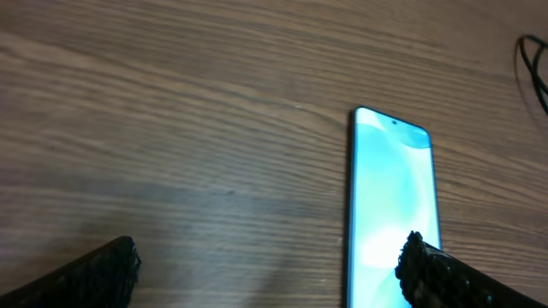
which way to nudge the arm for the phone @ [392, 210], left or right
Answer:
Right.
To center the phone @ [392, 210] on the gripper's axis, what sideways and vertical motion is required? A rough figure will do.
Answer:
8 cm to the right / 5 cm down.
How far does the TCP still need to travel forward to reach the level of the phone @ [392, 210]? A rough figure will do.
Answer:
Roughly 8 cm.
